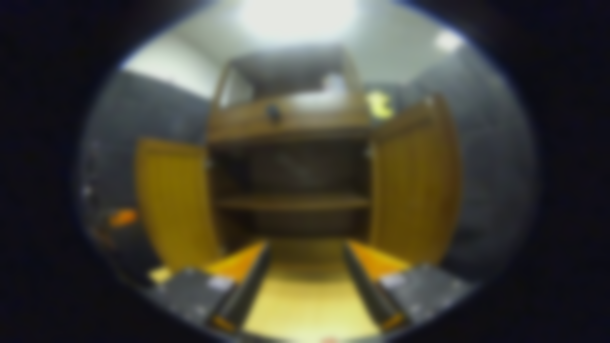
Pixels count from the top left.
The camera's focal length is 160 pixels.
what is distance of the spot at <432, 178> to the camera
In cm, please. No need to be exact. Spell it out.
seventeen centimetres

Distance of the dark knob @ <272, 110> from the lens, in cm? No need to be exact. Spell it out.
thirty-eight centimetres

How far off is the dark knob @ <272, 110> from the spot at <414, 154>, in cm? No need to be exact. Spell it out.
thirty-six centimetres

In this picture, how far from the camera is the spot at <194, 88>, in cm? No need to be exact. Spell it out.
eighty-three centimetres

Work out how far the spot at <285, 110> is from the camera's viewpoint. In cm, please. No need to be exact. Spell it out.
forty-one centimetres

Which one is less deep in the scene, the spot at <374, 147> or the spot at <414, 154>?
the spot at <414, 154>

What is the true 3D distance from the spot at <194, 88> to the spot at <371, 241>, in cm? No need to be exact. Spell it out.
one hundred sixty-four centimetres

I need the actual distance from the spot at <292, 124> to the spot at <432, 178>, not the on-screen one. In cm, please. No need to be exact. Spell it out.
thirty-seven centimetres

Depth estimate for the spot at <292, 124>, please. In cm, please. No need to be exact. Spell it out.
forty-one centimetres

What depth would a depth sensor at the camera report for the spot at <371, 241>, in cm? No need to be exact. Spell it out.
thirty-nine centimetres

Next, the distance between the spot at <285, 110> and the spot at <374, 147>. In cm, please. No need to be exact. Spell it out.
twenty-eight centimetres

